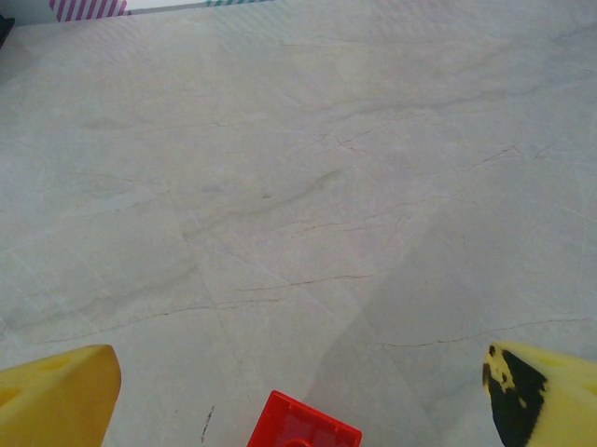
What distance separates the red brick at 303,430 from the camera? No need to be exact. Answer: 0.11 meters
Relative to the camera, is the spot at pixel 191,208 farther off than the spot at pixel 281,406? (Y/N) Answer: Y
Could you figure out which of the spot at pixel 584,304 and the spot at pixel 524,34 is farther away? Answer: the spot at pixel 524,34
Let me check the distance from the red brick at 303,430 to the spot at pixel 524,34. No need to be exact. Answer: 0.32 meters
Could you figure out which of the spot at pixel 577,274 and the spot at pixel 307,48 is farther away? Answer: the spot at pixel 307,48
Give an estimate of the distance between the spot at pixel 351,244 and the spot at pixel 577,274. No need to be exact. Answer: 0.10 meters
